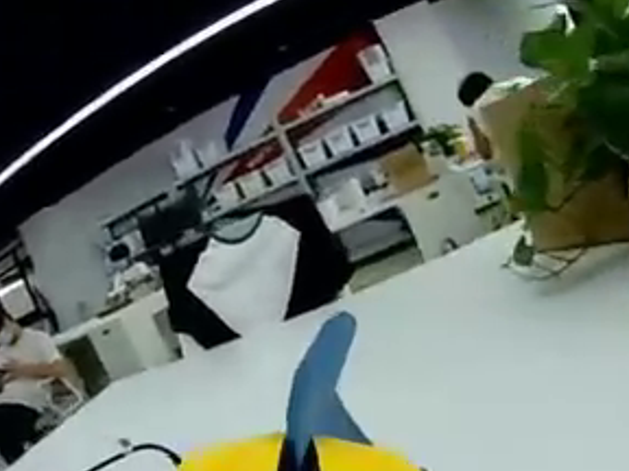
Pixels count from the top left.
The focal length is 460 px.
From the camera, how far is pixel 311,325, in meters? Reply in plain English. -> The camera sees pixel 311,325 at a depth of 0.897 meters.
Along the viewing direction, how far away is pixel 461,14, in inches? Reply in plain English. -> Pixel 461,14 appears at a camera distance of 184.1 inches.
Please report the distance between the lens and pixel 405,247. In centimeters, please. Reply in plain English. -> The depth of pixel 405,247 is 463.4 centimeters.
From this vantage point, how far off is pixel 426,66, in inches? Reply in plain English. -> Seen from the camera, pixel 426,66 lies at a depth of 187.0 inches.
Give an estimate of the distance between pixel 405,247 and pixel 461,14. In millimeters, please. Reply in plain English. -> The distance separating pixel 405,247 and pixel 461,14 is roughly 2777 millimeters.
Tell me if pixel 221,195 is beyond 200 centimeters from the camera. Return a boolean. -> true
